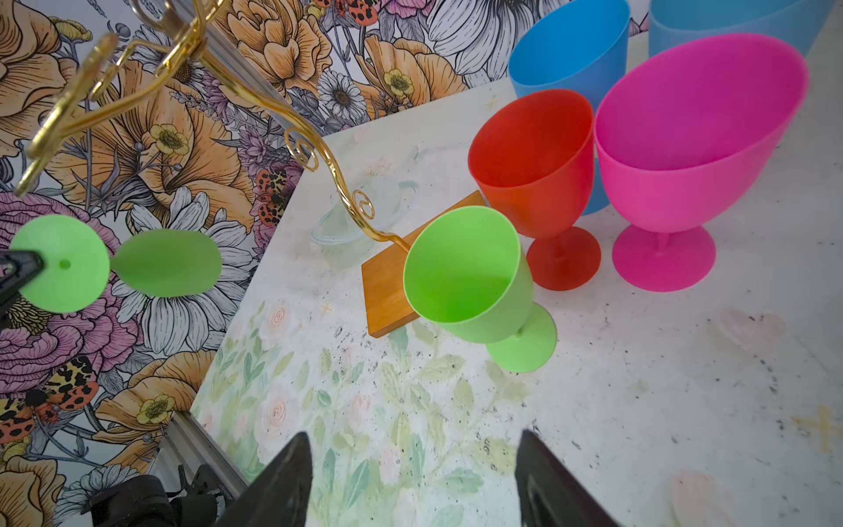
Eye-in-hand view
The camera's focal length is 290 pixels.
1. I'm aiming for the green goblet at pixel (466,269): left or right from here?
[A] right
[B] left
[A]
2. Along the approach direction, how far must the gripper still advance to reach the green goblet at pixel (466,269)?
[A] 4.1 in
[B] 6.6 in
[B]
